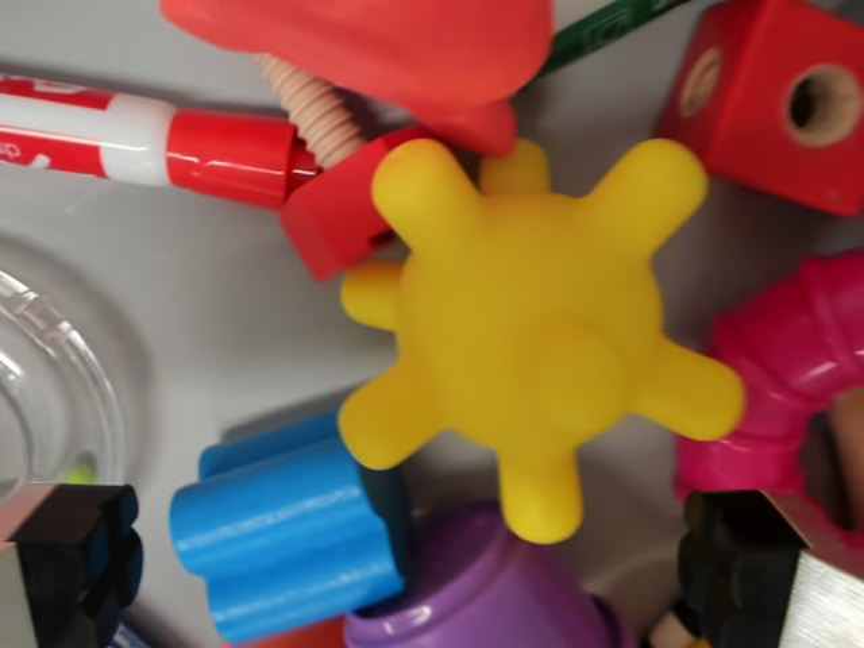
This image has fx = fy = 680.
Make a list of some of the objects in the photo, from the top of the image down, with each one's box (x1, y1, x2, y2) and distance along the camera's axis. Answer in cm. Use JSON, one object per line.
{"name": "red wooden block", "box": [657, 0, 864, 216], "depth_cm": 11.8}
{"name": "red rubber toy", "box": [161, 0, 552, 154], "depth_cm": 9.6}
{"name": "red and white marker", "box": [0, 74, 319, 208], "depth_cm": 13.0}
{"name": "red wooden block", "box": [281, 128, 429, 281], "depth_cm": 12.4}
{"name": "magenta plastic pipe", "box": [675, 250, 864, 495], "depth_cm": 13.3}
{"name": "clear plastic container", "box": [0, 267, 126, 500], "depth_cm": 15.3}
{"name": "blue plastic toy piece", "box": [170, 412, 410, 641], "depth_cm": 13.6}
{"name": "purple plastic cup", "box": [346, 501, 636, 648], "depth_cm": 13.3}

